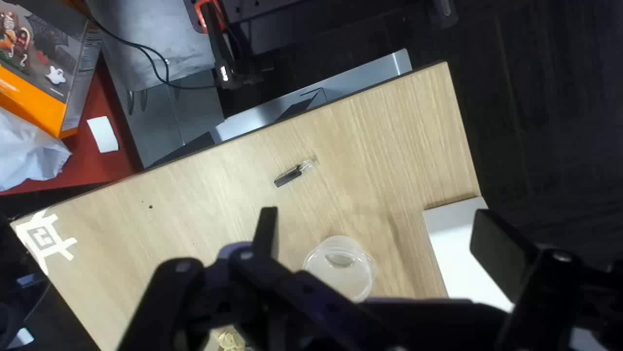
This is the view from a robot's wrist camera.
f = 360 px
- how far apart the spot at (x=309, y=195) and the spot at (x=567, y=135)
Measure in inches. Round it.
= 41
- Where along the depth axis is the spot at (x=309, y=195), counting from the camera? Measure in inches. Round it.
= 20
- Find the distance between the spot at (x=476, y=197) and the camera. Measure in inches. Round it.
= 18
